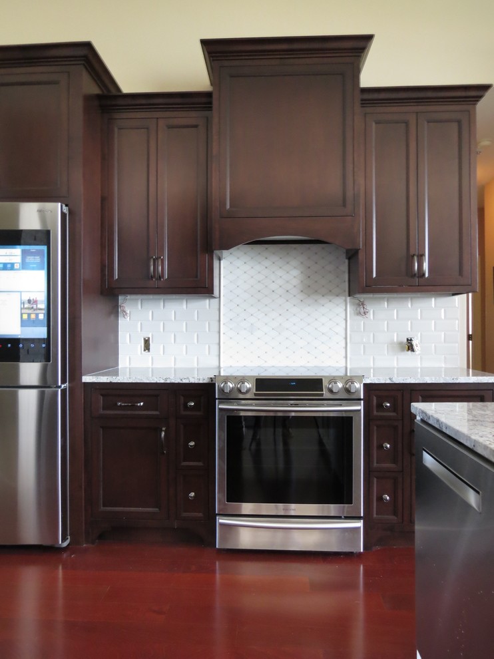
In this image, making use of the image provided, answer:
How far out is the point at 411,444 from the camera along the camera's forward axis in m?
2.48

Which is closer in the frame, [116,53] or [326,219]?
[326,219]

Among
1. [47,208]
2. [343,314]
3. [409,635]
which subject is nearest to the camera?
[409,635]

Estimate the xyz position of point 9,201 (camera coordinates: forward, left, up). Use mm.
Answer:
(2531, 1402, 757)

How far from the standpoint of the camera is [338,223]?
257cm

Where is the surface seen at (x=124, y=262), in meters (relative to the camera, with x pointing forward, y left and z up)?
(2.79, 0.80, 0.44)

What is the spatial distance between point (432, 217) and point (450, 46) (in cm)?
137

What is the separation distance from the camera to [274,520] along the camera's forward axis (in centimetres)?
241

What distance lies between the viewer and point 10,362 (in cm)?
240

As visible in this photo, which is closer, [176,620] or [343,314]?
[176,620]

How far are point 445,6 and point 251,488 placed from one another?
352 centimetres

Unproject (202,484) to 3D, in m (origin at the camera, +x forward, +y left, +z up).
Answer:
(2.51, 0.26, -0.91)

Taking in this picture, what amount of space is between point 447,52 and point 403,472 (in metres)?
2.90

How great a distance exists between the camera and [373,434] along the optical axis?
246 centimetres

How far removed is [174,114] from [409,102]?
1474 millimetres

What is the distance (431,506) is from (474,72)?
3.14m

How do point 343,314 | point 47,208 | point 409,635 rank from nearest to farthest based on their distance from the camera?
point 409,635 → point 47,208 → point 343,314

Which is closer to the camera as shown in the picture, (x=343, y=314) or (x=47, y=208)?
(x=47, y=208)

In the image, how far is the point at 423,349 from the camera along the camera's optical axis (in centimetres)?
307

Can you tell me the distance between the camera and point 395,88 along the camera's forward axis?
263cm

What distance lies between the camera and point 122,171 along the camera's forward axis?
277 cm

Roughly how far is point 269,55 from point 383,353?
2.05 meters

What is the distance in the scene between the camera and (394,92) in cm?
264
